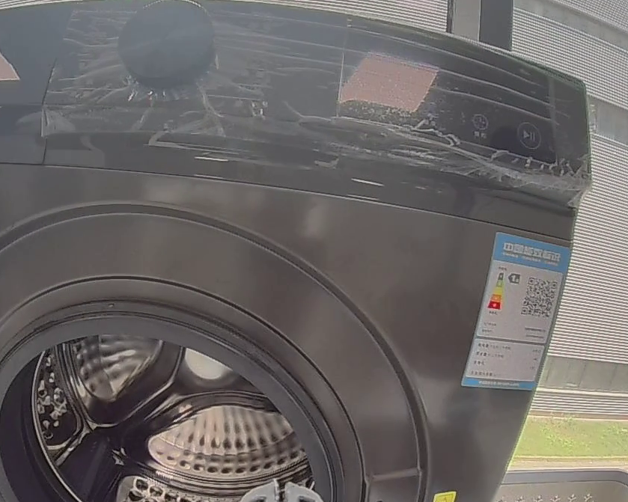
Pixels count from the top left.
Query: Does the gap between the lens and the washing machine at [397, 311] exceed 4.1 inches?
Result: yes
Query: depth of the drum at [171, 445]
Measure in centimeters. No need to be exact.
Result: 54 centimeters
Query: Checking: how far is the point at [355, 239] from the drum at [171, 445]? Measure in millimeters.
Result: 499 millimeters
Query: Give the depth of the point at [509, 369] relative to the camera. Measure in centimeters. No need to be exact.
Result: 26 centimeters
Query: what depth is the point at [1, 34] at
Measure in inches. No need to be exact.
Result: 8 inches
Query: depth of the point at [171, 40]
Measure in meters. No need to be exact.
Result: 0.22 meters
